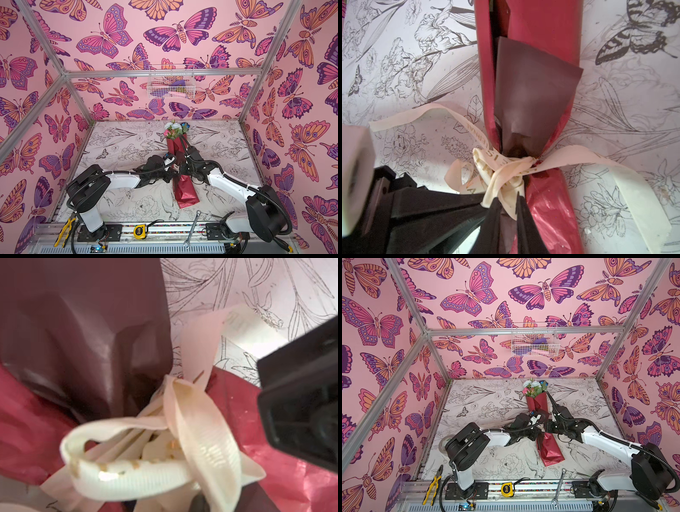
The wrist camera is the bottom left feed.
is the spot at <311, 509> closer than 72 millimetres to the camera No.
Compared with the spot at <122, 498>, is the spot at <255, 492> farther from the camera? Yes.
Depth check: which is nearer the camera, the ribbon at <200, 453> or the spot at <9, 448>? The ribbon at <200, 453>.
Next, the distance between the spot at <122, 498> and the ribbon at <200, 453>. Roughly 23 millimetres.
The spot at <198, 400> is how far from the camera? Roughly 87 millimetres.
